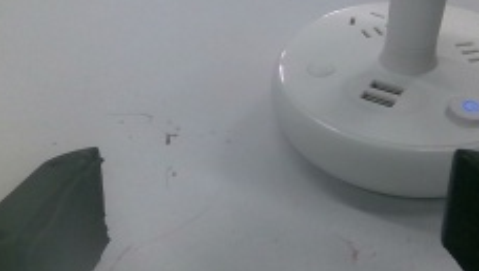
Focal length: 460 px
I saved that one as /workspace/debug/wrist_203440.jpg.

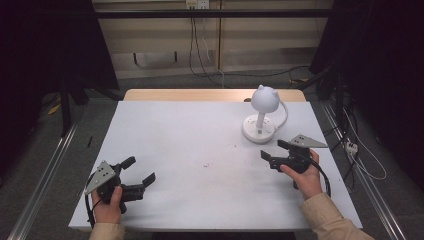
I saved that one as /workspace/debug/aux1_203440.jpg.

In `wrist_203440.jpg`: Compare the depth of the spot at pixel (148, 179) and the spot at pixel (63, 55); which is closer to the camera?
I'd say the spot at pixel (148, 179).
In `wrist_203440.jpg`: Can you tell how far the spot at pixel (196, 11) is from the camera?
Estimated at 31.7 cm.
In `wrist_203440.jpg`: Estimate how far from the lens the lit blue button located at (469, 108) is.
It's roughly 16.8 cm from the lens.
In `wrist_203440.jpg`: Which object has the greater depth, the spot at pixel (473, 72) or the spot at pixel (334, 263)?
The spot at pixel (473, 72), I'd say.
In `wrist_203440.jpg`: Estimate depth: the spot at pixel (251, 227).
It's about 17.7 cm away.
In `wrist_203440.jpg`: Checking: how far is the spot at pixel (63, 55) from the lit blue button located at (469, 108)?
I'd say 23.6 cm.
